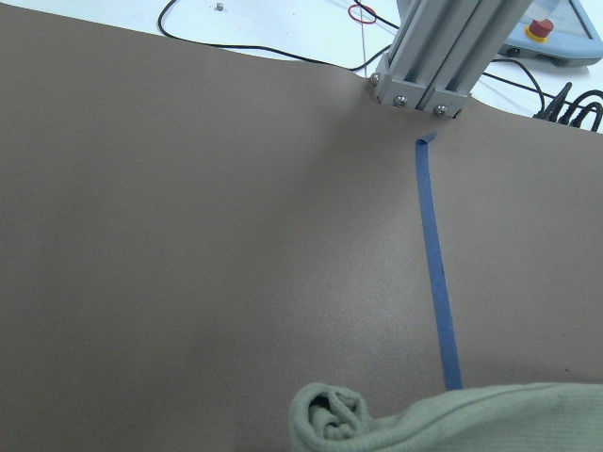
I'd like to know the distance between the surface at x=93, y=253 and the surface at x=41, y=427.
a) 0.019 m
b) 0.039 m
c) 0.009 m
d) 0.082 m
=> d)
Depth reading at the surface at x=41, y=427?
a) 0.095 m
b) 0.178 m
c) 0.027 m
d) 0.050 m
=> b)
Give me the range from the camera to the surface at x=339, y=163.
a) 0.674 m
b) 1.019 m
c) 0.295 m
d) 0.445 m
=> c)
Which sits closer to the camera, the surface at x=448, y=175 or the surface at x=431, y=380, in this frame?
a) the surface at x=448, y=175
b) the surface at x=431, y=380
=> b)
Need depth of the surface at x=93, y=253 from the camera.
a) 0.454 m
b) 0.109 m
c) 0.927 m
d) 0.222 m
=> d)
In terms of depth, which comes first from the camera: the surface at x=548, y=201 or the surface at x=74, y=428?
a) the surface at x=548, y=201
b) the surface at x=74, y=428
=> b)
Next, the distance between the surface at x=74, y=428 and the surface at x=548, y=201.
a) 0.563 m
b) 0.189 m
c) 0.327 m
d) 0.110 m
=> c)
